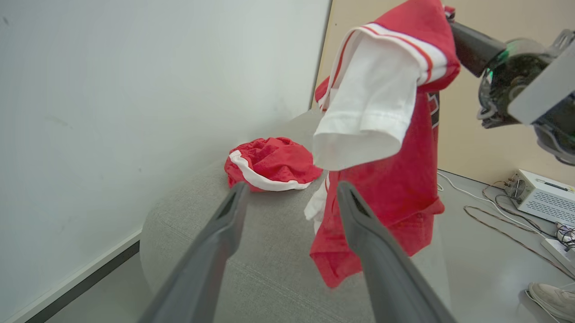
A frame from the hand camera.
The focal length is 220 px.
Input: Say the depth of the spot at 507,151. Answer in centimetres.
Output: Its depth is about 122.2 cm.
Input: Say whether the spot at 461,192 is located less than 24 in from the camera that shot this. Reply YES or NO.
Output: NO
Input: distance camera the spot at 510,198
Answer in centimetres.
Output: 122.0 cm, roughly.
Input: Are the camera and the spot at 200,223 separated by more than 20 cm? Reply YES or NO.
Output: YES
